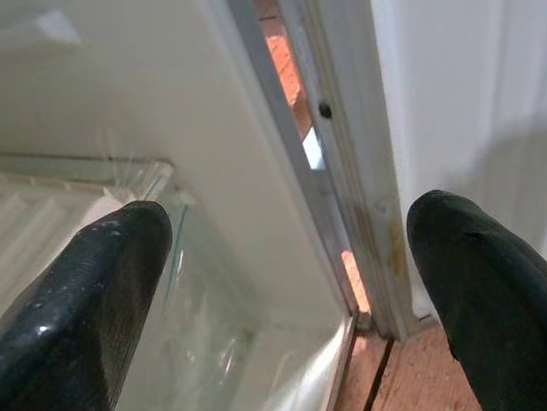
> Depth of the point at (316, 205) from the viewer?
0.265 m
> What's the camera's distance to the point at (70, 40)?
0.201 m
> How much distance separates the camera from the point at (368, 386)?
0.396 m
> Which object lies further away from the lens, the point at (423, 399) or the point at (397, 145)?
the point at (423, 399)
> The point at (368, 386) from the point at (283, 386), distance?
0.089 m
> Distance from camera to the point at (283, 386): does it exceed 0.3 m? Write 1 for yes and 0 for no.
1
